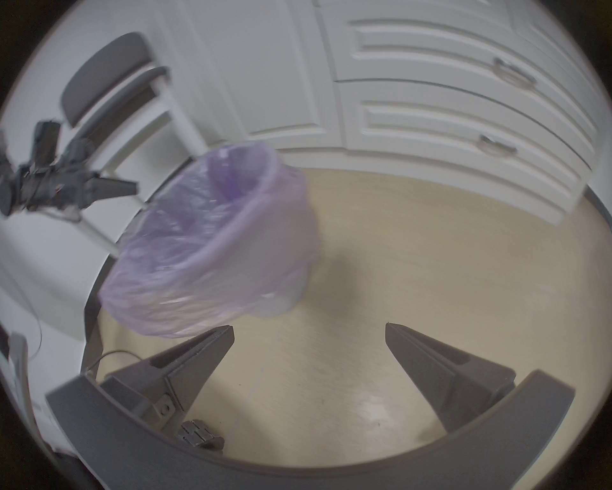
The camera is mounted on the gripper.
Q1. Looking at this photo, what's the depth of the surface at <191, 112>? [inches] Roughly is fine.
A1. About 18 inches.

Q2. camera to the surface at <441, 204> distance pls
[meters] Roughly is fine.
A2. About 0.35 meters.

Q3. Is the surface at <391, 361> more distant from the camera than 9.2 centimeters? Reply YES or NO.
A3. YES.

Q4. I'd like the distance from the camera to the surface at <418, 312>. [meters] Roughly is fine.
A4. About 0.25 meters.

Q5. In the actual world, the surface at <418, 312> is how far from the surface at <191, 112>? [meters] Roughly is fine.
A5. About 0.96 meters.

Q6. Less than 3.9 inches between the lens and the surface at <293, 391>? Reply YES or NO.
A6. NO.

